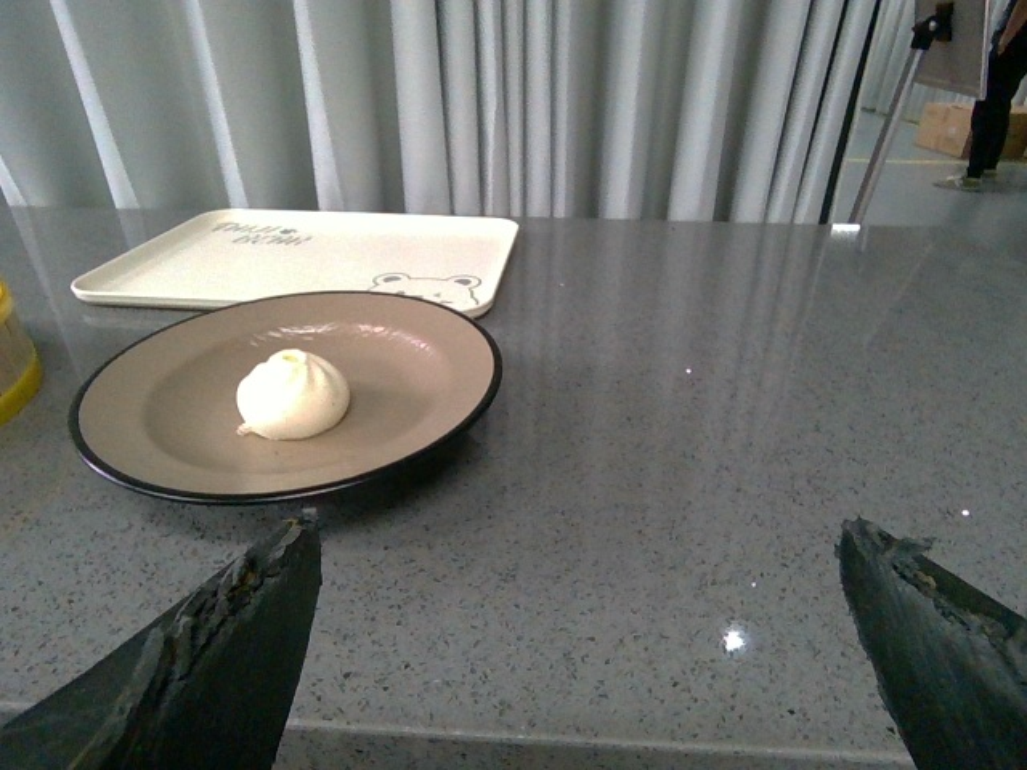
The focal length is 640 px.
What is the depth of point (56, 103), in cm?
78.9
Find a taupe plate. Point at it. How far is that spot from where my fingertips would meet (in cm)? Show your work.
Where the fingertips would meet: at (564, 536), depth ~ 10.0 cm
Taupe plate: at (154, 421), depth ~ 33.4 cm
Forward = object depth - fingertip depth = 33.4 - 10.0 = 23.4 cm
Right of the fingertips ~ -19.7 cm
Down from the fingertips ~ -0.8 cm
Distance = sqrt(forward**2 + right**2 + down**2) = sqrt(23.4**2 + (-19.7)**2 + (-0.8)**2) = 30.6 cm
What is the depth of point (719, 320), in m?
0.535
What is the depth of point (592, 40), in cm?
71.1
